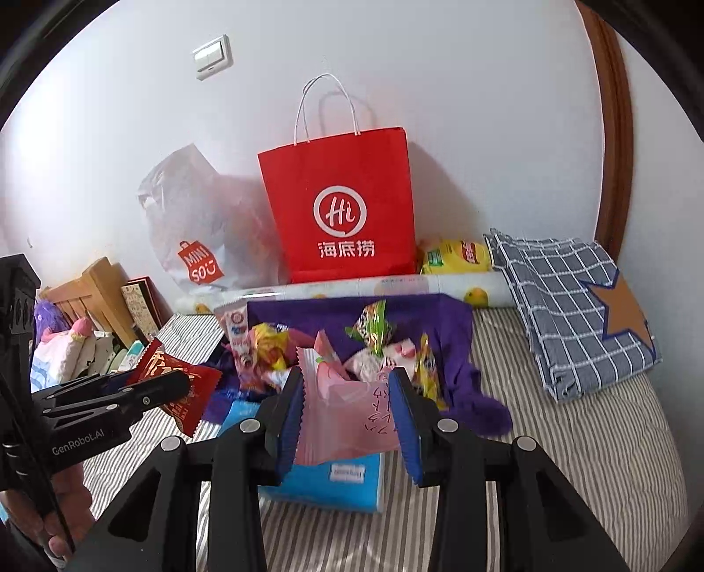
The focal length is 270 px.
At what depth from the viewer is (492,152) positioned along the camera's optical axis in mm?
384

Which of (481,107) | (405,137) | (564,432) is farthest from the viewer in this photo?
(481,107)

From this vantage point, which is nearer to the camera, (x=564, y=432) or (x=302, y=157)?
(x=564, y=432)

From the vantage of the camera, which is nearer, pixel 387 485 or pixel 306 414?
pixel 306 414

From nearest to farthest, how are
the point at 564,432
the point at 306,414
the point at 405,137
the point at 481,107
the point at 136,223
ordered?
the point at 306,414
the point at 564,432
the point at 405,137
the point at 481,107
the point at 136,223

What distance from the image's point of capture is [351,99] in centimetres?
36.9

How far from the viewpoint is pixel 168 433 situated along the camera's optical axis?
27.8 centimetres

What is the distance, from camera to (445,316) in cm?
35.9

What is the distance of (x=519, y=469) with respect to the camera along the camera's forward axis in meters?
0.051

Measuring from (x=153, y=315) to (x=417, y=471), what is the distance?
95.3cm

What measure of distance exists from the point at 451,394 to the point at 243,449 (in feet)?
0.823

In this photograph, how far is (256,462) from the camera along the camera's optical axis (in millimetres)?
62

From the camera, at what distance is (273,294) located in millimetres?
445

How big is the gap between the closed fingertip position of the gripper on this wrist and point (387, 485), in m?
0.160

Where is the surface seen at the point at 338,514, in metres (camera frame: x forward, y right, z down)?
(0.192, -0.009, 0.189)

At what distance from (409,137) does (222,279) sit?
0.429 m

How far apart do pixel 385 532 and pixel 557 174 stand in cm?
62.7

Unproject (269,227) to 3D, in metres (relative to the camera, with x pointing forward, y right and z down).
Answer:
(0.514, -0.157, -0.158)

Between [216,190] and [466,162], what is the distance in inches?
17.61

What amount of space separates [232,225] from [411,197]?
0.987 ft

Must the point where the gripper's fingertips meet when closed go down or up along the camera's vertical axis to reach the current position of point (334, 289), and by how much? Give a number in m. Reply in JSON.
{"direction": "up", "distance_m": 0.062}

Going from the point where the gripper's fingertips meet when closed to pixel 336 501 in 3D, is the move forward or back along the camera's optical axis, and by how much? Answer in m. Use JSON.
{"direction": "forward", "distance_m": 0.034}

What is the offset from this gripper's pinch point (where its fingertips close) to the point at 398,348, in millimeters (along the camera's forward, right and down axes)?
(141, 51, 7)

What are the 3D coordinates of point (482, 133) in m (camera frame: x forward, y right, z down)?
(0.367, 0.240, -0.306)

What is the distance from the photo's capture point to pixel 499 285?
37.8 centimetres

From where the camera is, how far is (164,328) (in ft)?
1.603

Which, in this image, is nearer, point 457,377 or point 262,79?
point 457,377
